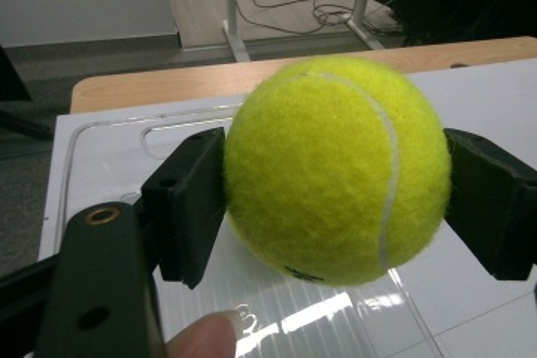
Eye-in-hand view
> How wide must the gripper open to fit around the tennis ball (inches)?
2.6
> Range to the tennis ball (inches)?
3.2
